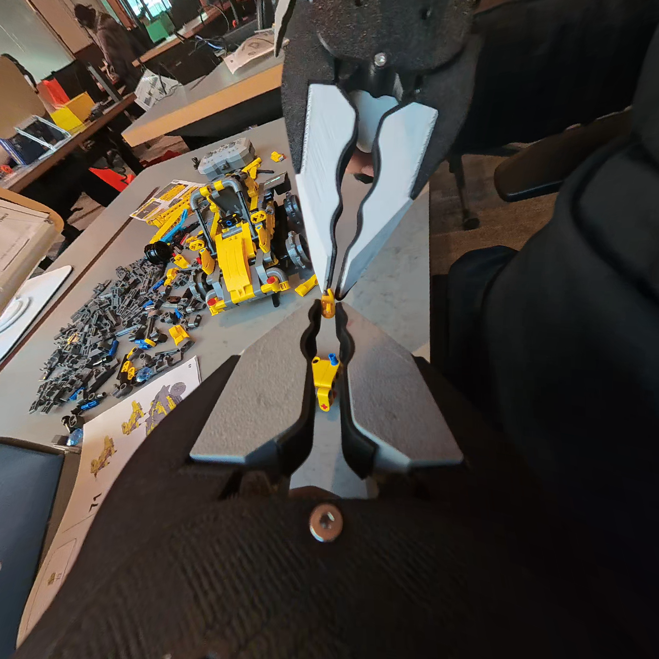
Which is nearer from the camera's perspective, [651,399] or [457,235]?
[651,399]

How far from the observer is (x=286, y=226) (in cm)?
32.2

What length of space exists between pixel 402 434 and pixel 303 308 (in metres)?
0.070

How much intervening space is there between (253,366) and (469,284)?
293 millimetres

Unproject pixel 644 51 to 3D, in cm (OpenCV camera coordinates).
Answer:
(24.3, -21.5, 21.3)

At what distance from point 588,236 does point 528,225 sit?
3.810ft

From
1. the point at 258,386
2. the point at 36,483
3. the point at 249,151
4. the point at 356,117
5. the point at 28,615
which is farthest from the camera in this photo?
the point at 249,151

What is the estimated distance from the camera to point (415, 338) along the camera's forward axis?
206mm

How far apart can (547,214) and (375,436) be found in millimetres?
1375

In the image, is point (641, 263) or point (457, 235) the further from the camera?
point (457, 235)

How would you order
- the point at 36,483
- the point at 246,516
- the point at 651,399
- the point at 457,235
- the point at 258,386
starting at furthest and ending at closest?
1. the point at 457,235
2. the point at 36,483
3. the point at 651,399
4. the point at 258,386
5. the point at 246,516

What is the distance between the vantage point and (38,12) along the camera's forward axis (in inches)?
170.26

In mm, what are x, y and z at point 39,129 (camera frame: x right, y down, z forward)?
(-1573, -1084, 1502)

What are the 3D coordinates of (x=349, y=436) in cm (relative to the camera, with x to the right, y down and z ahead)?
(0.5, 2.8, 7.2)

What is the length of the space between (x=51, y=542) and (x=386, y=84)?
0.384 m

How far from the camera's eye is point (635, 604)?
0.398 feet

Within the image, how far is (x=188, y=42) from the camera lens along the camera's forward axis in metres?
0.891

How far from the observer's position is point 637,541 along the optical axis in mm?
117

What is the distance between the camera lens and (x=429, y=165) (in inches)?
5.40

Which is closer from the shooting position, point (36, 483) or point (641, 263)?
point (641, 263)

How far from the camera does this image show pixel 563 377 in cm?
15.0

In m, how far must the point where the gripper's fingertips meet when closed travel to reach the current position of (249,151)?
0.474

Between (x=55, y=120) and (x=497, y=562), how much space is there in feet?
9.092

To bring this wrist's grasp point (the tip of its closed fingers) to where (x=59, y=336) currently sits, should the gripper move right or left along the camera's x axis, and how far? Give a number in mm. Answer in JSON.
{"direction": "left", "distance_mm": 368}

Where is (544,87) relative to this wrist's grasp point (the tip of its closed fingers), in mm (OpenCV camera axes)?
(180, -187, 79)

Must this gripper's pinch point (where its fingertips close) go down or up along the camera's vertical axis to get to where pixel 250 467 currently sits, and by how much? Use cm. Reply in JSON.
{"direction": "down", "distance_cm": 4.7}

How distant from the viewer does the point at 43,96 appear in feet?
11.972
